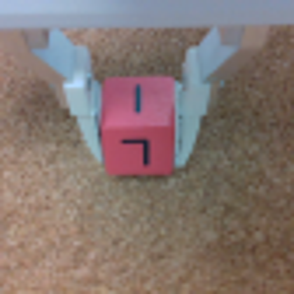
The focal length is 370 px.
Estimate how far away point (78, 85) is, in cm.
15.1
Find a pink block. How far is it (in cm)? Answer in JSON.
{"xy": [138, 124], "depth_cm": 17.3}
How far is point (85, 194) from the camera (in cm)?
20.1
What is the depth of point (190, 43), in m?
0.26
